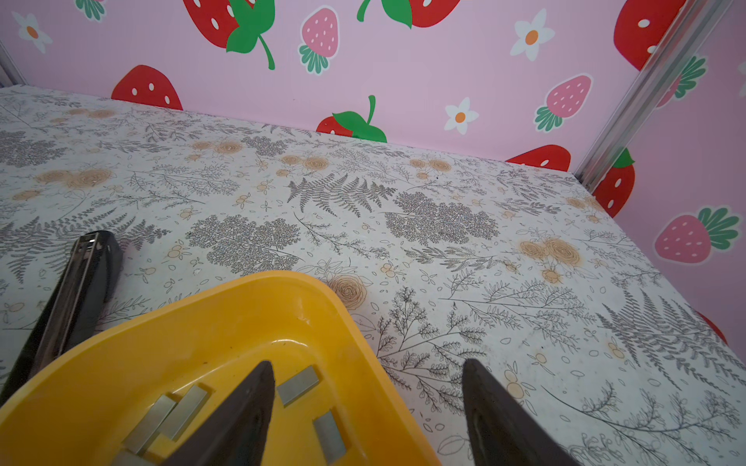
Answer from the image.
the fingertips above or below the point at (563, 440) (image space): above
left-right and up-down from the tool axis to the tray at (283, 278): 5.7 cm left, 2.4 cm down
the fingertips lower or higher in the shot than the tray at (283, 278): lower
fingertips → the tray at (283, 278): 10.6 cm
